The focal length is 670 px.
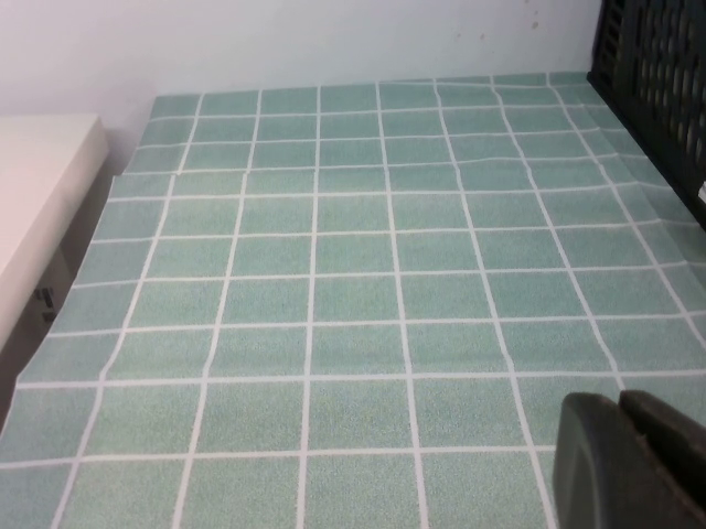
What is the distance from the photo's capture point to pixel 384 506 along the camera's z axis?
0.900 feet

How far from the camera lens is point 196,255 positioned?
0.409 meters

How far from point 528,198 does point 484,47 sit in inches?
7.70

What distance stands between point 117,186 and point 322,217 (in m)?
0.152

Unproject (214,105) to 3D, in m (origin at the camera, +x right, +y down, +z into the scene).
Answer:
(-0.119, -0.139, 0.564)

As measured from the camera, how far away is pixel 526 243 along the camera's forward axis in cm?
40.8

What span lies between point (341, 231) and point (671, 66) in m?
0.246

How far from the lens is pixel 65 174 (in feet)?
1.622

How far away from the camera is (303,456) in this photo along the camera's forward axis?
0.294 metres

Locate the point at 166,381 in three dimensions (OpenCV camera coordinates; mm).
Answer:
(-93, 54, 330)

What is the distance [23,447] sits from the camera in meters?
0.303

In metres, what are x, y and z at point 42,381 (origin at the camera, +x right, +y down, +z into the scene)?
(-0.154, 0.054, 0.333)

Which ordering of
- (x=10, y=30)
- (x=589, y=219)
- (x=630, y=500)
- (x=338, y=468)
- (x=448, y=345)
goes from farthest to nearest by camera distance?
(x=10, y=30)
(x=589, y=219)
(x=448, y=345)
(x=338, y=468)
(x=630, y=500)

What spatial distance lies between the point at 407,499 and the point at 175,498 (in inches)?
3.78

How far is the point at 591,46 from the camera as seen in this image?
22.91 inches

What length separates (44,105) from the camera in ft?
1.928

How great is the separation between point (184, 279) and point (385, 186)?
0.500ft

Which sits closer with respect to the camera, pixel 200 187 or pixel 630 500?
pixel 630 500

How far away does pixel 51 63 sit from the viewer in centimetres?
56.5

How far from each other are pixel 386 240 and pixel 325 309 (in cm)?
7.1

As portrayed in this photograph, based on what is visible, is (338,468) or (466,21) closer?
(338,468)

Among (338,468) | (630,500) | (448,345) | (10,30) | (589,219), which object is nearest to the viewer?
(630,500)

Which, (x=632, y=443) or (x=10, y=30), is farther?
(x=10, y=30)
